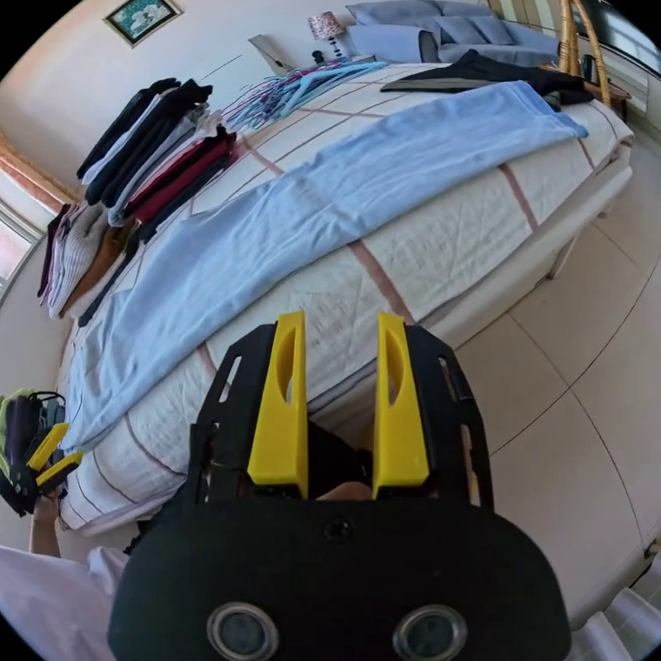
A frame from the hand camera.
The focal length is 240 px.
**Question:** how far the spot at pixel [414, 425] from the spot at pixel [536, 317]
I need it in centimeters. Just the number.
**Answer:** 90.3

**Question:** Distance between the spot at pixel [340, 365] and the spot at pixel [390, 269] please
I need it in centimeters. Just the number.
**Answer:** 11.3

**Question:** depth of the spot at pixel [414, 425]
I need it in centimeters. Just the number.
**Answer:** 6.8

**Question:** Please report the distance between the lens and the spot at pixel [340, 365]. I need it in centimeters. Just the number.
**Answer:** 26.1

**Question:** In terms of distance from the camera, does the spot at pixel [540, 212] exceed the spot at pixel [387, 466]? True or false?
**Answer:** True

